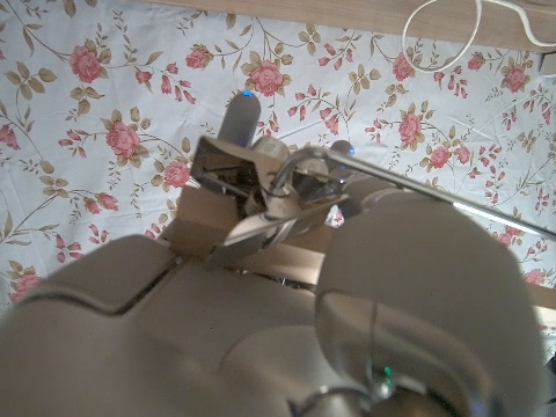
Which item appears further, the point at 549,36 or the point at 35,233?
the point at 549,36

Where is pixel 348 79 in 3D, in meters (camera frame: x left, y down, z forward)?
(-0.143, -0.245, 0.542)

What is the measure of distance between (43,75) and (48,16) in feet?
0.264

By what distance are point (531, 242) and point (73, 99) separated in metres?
1.192

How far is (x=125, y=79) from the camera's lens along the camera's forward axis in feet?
1.422

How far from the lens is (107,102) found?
434 mm

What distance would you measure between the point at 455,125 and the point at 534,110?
232 mm

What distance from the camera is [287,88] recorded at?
1.681ft

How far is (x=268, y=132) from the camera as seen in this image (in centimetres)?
52.2

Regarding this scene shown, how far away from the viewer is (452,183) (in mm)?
671

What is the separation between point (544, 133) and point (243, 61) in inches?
31.47

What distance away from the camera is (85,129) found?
0.435 meters

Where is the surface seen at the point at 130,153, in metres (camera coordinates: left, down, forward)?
(0.274, -0.094, 0.463)

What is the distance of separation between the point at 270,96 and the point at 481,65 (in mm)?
499

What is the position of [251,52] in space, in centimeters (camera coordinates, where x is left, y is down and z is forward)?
(4.9, -26.6, 47.9)

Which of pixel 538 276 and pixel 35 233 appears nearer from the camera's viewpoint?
pixel 35 233

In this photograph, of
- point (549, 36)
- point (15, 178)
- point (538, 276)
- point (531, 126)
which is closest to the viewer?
point (15, 178)

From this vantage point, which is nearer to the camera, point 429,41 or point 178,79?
point 178,79

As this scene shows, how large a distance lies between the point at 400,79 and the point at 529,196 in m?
0.523

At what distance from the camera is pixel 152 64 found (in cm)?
43.9

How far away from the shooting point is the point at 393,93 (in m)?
0.576

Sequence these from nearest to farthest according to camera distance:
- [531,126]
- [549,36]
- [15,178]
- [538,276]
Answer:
[15,178] < [549,36] < [531,126] < [538,276]

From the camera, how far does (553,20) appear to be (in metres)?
0.434
